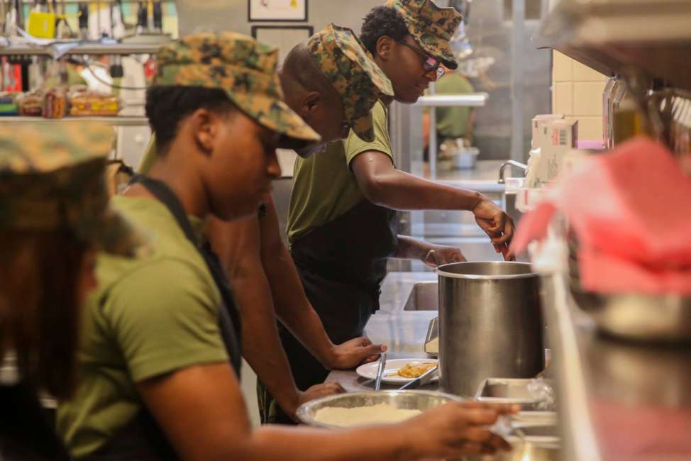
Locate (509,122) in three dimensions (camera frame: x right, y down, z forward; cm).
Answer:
(115, -76, 675)

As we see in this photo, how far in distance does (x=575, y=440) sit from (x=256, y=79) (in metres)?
0.96

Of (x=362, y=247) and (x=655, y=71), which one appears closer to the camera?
(x=655, y=71)

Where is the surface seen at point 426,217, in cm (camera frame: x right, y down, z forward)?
(57, -9, 680)

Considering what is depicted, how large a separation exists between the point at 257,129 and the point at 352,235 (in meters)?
1.63

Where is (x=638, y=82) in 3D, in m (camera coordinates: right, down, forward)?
(0.42, -0.21, 1.39)

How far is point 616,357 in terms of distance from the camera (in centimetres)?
103

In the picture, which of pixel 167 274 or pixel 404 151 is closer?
pixel 167 274

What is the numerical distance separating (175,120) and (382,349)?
4.28ft

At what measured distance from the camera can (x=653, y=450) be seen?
815 millimetres

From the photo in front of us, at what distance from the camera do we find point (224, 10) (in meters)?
5.90

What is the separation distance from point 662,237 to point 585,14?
247 mm

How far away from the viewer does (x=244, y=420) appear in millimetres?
1442

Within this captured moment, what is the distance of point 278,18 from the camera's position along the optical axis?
5.88m

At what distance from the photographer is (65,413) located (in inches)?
61.5

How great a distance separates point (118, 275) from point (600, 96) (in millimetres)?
3588

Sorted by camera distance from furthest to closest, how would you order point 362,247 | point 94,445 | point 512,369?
point 362,247 > point 512,369 > point 94,445

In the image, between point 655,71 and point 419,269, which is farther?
point 419,269

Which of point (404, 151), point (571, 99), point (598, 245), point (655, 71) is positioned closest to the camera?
point (598, 245)

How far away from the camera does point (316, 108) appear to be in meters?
2.54

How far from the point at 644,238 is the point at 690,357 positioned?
0.14 metres

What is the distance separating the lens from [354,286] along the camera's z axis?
3244 millimetres

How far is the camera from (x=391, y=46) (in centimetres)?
330
